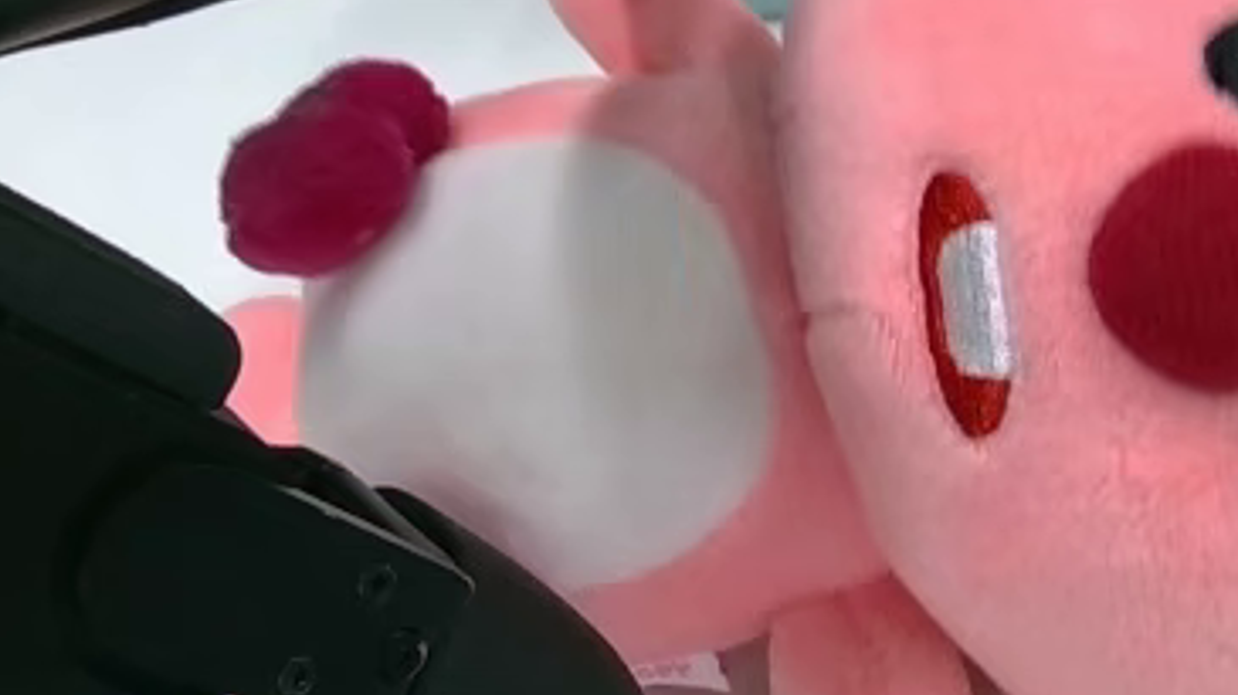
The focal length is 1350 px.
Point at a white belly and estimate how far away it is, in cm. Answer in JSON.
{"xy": [540, 361], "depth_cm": 14.3}
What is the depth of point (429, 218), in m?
0.147
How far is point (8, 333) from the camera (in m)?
0.091
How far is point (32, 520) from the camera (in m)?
0.091
